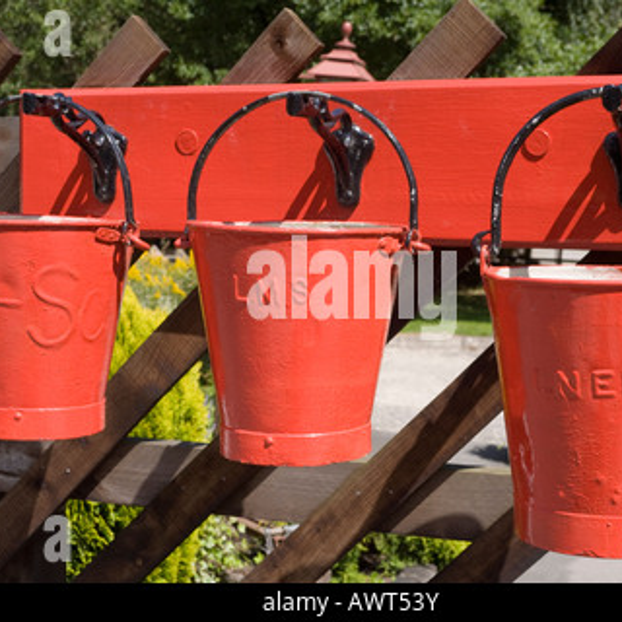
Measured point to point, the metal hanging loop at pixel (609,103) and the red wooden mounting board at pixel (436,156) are 0.37 m apart.
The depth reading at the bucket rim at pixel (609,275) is 1.91 m.
